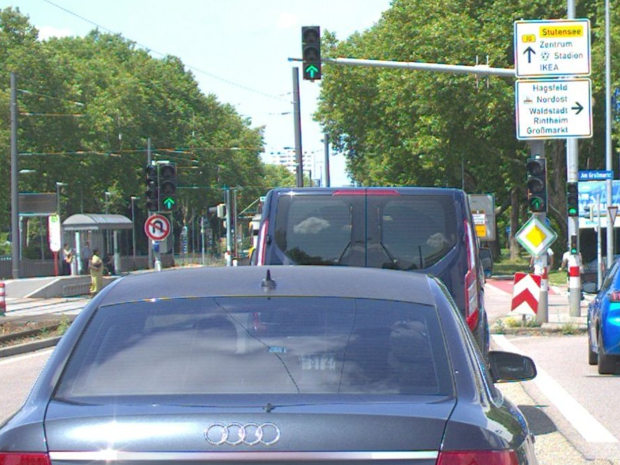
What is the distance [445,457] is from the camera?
6.61m

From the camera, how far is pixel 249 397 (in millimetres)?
8304

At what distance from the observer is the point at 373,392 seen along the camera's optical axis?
7141 mm

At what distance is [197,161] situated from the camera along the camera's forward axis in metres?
54.6

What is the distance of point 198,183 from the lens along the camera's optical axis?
54643mm

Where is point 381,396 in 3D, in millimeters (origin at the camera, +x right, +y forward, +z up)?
(250, 8265, -573)

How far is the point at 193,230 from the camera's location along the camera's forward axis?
179 feet

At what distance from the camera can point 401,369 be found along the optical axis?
24.5 feet

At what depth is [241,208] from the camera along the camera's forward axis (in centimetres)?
7817

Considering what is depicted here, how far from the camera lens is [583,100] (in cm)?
4819
